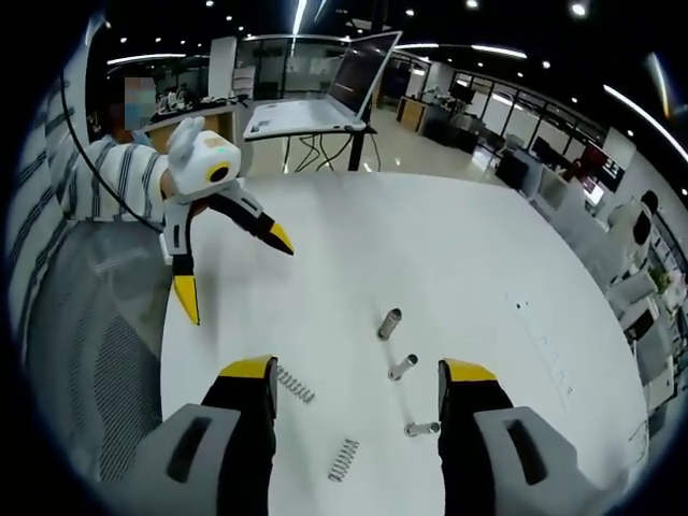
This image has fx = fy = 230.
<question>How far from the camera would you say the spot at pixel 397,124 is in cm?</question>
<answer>That's 455.3 cm.</answer>
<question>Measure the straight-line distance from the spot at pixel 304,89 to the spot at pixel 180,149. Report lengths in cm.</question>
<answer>It comes to 591.6 cm.</answer>
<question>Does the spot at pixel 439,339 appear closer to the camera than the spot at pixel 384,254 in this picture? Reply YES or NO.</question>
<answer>YES</answer>
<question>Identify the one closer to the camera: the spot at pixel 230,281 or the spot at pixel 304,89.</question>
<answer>The spot at pixel 230,281, by the look of it.</answer>
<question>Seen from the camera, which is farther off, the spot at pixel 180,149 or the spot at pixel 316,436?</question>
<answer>That would be the spot at pixel 316,436.</answer>
